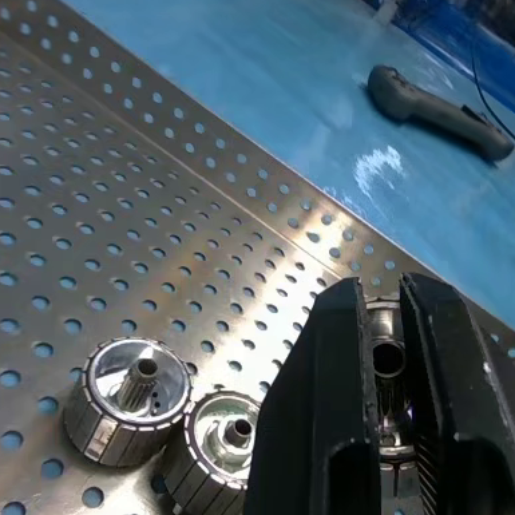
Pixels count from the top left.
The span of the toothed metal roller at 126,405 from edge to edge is 3.3cm.
